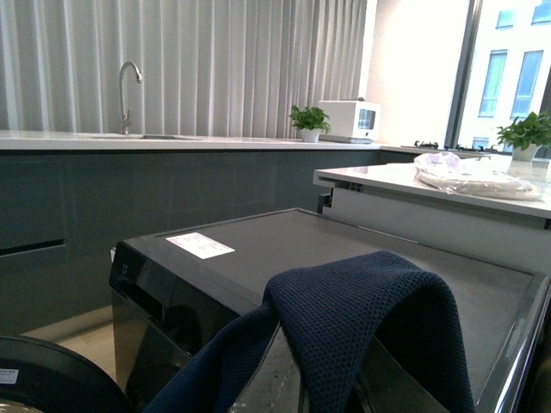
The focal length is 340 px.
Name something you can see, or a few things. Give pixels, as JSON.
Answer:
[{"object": "white worktop", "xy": [175, 144]}, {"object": "green plant", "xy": [309, 116]}, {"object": "white pot", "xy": [309, 134]}]

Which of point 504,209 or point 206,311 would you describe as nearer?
point 206,311

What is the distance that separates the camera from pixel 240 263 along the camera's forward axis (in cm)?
59.3

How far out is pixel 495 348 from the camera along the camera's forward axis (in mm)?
398

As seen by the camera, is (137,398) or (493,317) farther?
(137,398)

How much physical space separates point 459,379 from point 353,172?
973mm

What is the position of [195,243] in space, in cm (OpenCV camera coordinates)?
(-15.6, 6.5, 66.8)

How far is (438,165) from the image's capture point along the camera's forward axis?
946 millimetres

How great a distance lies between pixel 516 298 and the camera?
538mm

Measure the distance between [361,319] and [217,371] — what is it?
58 mm

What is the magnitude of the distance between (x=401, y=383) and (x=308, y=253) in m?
0.607

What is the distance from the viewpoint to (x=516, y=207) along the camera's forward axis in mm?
686

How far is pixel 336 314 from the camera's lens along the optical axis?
0.234ft

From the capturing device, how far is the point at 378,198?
90.9 cm

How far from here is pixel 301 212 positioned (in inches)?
39.32

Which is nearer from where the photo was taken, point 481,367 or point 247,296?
point 481,367

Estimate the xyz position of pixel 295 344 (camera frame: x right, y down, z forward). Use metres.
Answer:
(0.004, 0.027, 0.068)

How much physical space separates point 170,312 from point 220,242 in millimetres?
200
